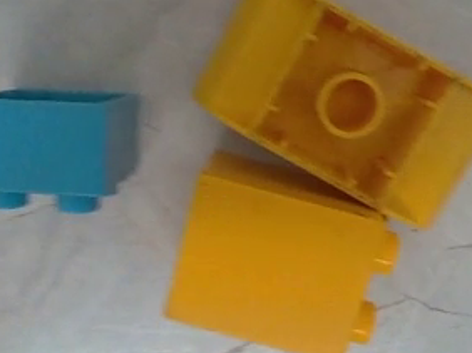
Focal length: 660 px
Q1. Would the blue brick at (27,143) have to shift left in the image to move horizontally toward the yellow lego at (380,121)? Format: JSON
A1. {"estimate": "no"}

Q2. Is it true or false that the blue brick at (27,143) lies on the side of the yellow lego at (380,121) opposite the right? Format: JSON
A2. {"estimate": "true"}

